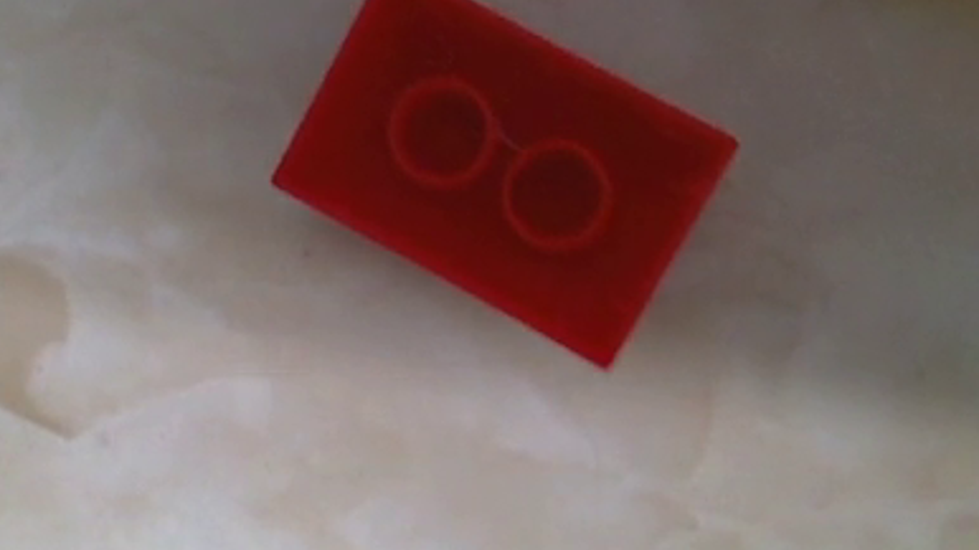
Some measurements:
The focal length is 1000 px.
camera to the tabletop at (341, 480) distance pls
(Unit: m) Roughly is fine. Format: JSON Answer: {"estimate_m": 0.15}
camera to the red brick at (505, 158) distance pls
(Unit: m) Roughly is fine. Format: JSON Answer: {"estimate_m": 0.12}
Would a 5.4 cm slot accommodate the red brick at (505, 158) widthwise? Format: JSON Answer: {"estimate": true}
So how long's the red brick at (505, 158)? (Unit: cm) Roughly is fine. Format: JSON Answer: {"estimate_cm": 5}
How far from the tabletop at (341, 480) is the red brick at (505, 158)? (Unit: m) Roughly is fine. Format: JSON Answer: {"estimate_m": 0.06}
